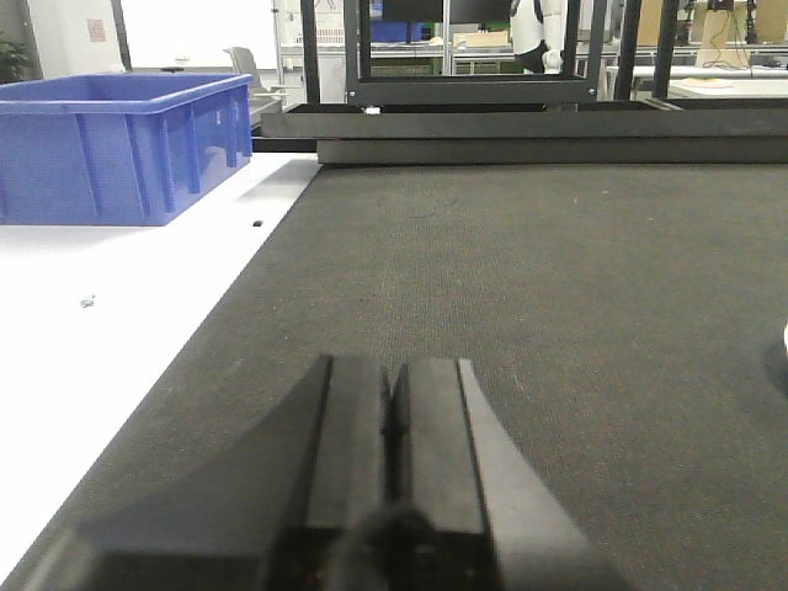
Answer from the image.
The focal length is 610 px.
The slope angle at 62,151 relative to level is 84°.
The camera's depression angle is 24°.
